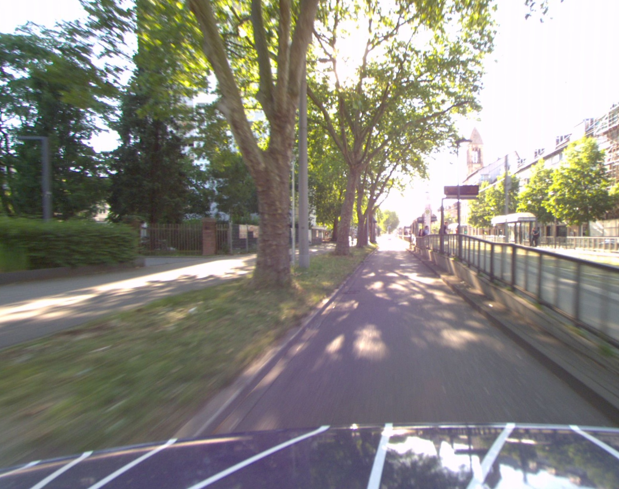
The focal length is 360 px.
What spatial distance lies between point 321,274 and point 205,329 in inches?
316

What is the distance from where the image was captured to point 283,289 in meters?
8.42

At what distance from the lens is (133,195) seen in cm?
2464

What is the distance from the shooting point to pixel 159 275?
1377cm

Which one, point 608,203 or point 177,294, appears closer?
point 177,294

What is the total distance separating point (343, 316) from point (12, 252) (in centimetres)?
939

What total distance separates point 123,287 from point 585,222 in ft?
175

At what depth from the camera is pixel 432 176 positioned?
4552 cm

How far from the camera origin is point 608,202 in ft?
113

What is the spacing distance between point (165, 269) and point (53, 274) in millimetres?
3983

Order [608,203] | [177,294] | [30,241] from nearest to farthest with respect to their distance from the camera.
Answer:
1. [177,294]
2. [30,241]
3. [608,203]

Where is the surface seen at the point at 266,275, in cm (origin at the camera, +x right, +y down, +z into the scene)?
(-83, 71, 861)

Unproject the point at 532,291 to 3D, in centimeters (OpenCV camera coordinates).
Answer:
(380, 80, 544)

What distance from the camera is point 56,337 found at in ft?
20.4

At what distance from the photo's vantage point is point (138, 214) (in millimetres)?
24624

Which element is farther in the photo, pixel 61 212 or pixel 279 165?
pixel 61 212

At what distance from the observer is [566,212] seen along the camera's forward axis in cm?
3698

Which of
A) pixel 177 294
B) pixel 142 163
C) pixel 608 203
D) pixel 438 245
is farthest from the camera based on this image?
pixel 608 203

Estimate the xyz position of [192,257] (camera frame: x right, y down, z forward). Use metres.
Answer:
(-5.98, 0.69, 21.84)

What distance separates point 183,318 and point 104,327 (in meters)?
1.13

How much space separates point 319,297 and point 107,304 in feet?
14.7

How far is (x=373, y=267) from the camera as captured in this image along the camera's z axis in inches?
741
